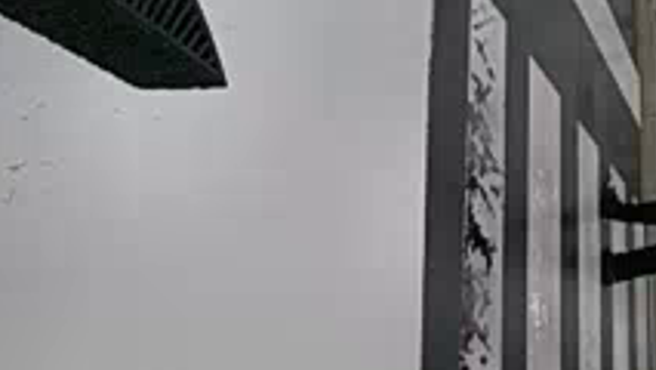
### depth of the spot at pixel 451,353
Answer in a sentence.
From where the picture was taken, the spot at pixel 451,353 is about 2.32 m away.

### Determine whether the spot at pixel 534,29 is positioned at a distance of less than 2 m from the camera.
no

### Depth reading at the spot at pixel 546,343? Answer in a sentence.
From the lens, the spot at pixel 546,343 is about 3.21 m away.

### Looking from the camera, how much further away is the spot at pixel 263,143 than the spot at pixel 103,337? Answer in a sentence.
The difference in camera distance, the spot at pixel 263,143 minus the spot at pixel 103,337, is 0.11 m.

### does the camera sit more than 1.3 m from the spot at pixel 466,362
yes

### Where along the depth axis is the spot at pixel 346,100, counting from the camera? Answer in a sentence.
From the look of it, the spot at pixel 346,100 is 0.55 m from the camera.

### Could you work out the distance between the spot at pixel 466,362 and the spot at pixel 103,337? Answer in a sentence.
The distance separating the spot at pixel 466,362 and the spot at pixel 103,337 is roughly 2.23 m.

